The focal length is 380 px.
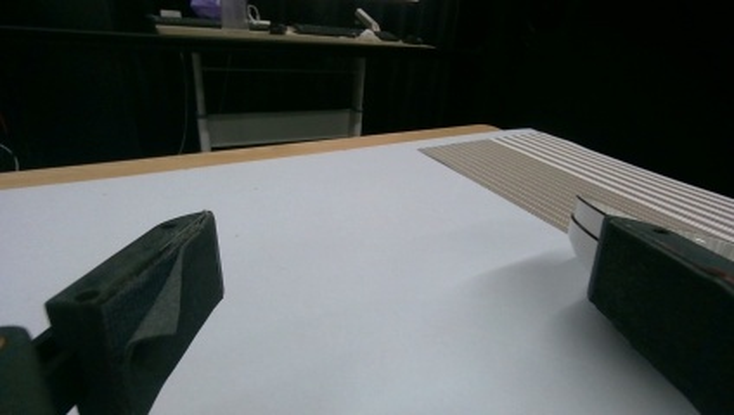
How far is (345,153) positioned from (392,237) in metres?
0.210

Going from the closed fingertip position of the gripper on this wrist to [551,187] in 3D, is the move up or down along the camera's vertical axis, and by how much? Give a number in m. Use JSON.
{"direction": "up", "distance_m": 0.033}

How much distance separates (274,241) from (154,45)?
2.844 ft

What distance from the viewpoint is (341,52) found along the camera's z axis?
1.129m

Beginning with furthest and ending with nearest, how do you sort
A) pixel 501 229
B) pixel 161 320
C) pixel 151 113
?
pixel 151 113 > pixel 501 229 > pixel 161 320

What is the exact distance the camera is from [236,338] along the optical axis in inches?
8.68

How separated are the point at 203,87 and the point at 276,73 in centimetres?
32.2

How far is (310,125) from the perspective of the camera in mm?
1838

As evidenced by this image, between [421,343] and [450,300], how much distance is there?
4.9 centimetres

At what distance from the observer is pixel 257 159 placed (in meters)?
0.472

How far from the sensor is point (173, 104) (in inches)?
60.73

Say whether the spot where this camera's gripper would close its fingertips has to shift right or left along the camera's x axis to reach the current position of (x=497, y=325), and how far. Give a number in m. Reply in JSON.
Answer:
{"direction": "right", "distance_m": 0.077}

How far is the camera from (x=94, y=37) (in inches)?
34.34

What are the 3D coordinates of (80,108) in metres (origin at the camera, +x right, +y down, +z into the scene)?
(-1.076, -0.376, 1.398)

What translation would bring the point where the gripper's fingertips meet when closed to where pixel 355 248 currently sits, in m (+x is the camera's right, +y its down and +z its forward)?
(-0.019, 0.026, 0.201)

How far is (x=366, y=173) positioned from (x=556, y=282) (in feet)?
0.784

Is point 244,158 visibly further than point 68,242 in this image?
Yes

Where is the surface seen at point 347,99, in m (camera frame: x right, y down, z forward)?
(-0.101, -0.543, 1.877)

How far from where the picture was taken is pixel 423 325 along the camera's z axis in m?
0.243

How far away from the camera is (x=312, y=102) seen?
1.808 m

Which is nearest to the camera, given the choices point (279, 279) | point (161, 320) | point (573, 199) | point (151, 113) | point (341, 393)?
point (161, 320)

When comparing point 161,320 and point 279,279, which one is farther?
point 279,279

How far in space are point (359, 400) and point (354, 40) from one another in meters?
1.226

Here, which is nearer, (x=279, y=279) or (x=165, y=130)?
(x=279, y=279)

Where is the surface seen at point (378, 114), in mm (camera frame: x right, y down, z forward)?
(58, -494, 1996)

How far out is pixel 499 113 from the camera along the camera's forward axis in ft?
4.303

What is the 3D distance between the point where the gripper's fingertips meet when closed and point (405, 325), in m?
0.146
